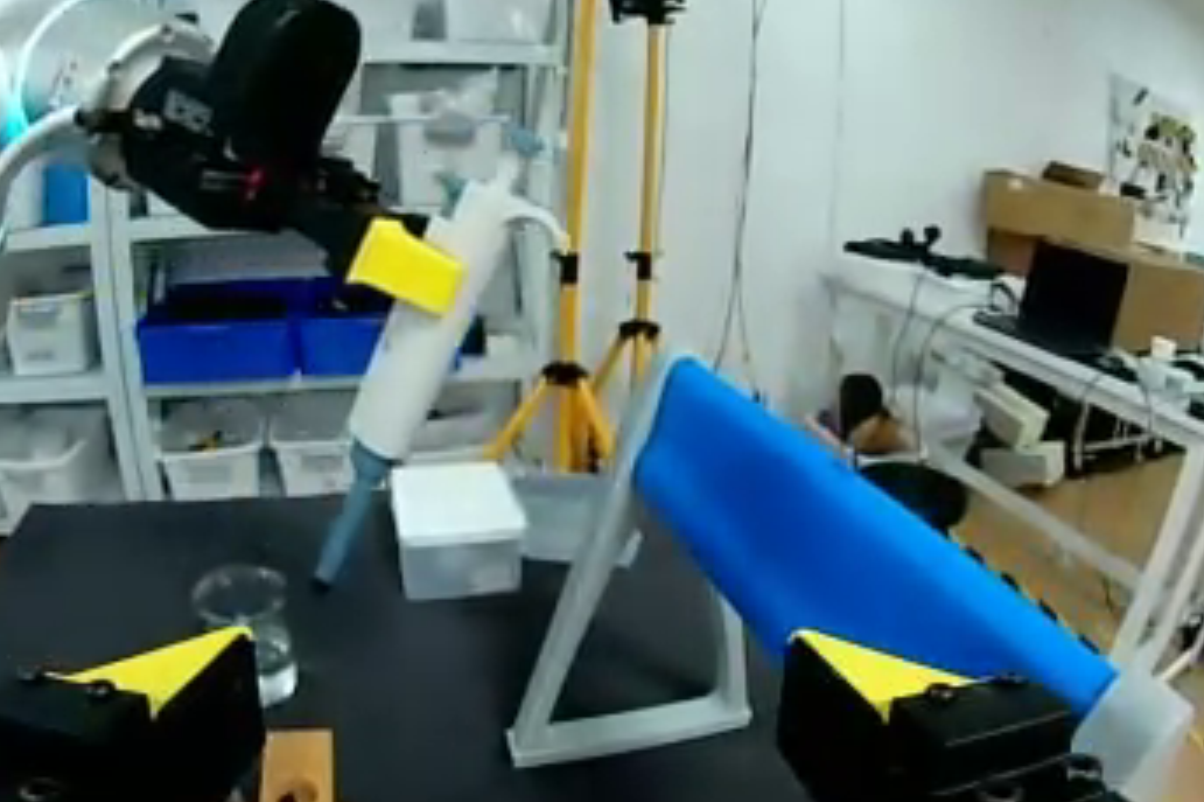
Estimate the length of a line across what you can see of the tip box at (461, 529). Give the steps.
Real size ~ 10.6 cm
Endpoints: (396, 535), (525, 525)
Apparent size = sqrt((525 - 396)**2 + (535 - 525)**2) = 129 px
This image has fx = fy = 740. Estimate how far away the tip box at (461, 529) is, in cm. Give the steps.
Distance = focal length * real size / apparent size = 740 * 10.6 / 129 = 60.8 cm
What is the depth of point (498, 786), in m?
0.409
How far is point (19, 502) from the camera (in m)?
1.738
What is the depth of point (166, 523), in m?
0.696
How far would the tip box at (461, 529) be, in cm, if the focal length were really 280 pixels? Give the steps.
Distance = focal length * real size / apparent size = 280 * 10.6 / 129 = 23.0 cm
